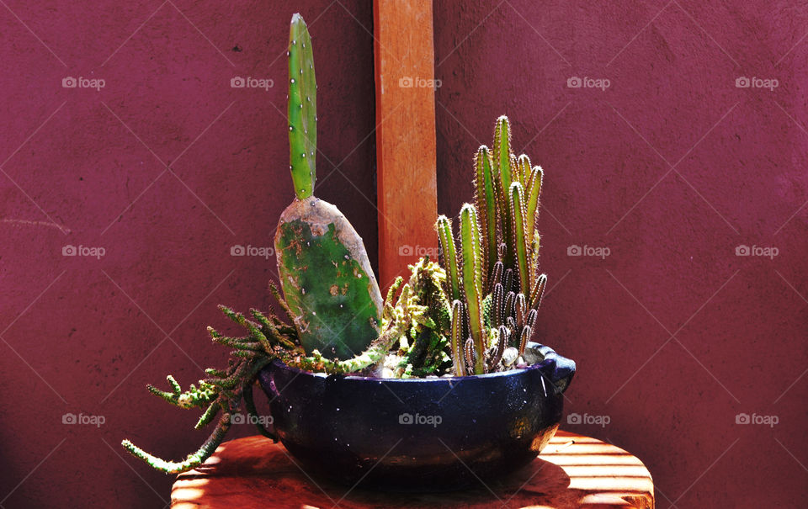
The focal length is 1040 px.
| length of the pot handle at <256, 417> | 6.3 centimetres |
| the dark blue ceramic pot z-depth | 89.5 centimetres |
